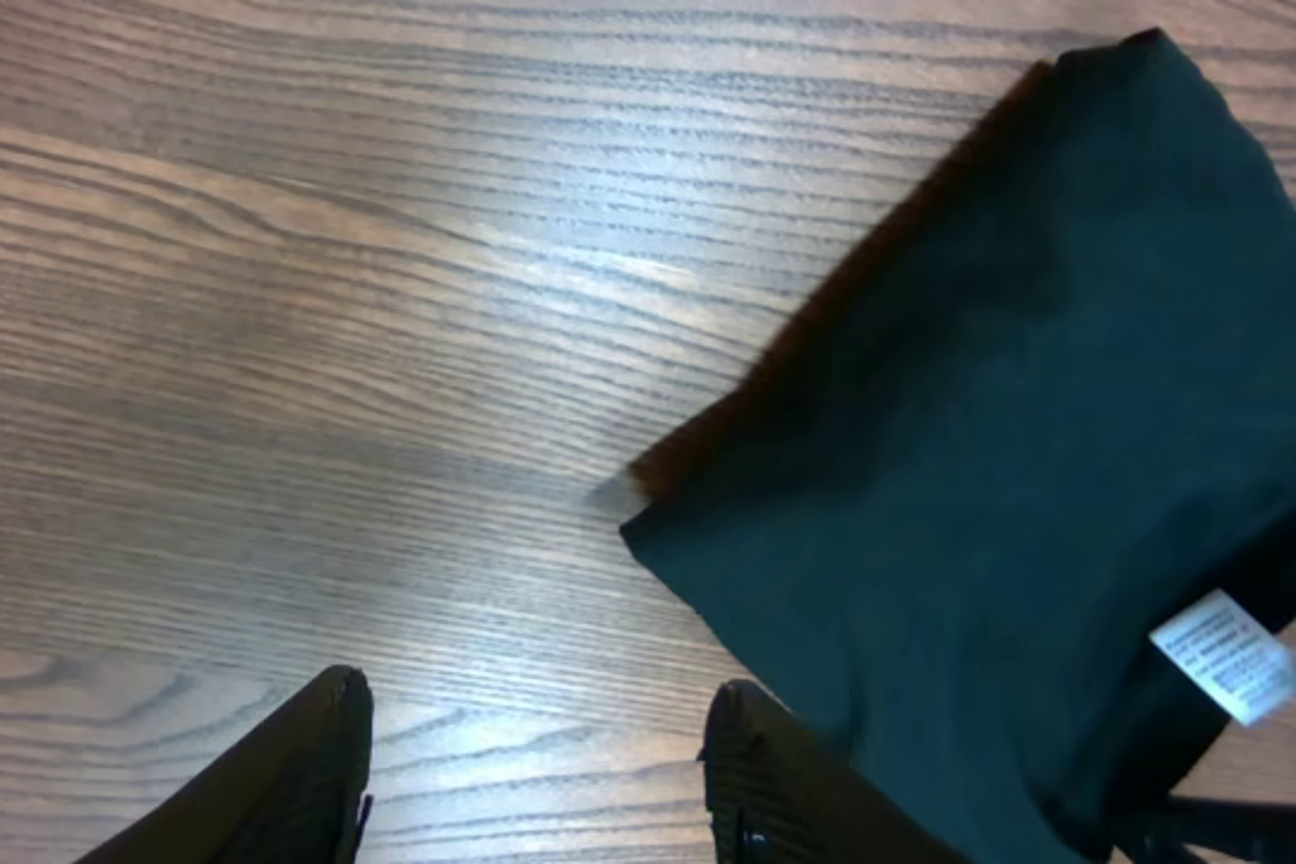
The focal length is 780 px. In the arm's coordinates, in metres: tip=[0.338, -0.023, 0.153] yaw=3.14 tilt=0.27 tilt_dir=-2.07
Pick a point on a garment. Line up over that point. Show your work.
Garment: at (1009, 469)
Going straight down, the gripper lands at: (475, 430)
Offset right in the picture ≈ 0.183 m
Offset up in the picture ≈ -0.016 m
Picture right, in the arm's axes = (cos(yaw), sin(yaw)) = (cos(3.14), sin(3.14)) = (-1.000, 0.002)
Picture up, in the arm's axes = (-sin(yaw), cos(yaw)) = (-0.002, -1.000)
Move = offset right × picture right + offset up × picture up = 0.183 × (-1.000, 0.002) + (-0.016) × (-0.002, -1.000) = (-0.183, 0.016) m
Goal = tip + move = (0.338, -0.023) + (-0.183, 0.016) = (0.155, -0.007) m
Length of the move = √((-0.183)² + 0.016²) = 0.184 m
Lined up to begin with (within 0.02 m)? 0.184 ≥ 0.02, so no
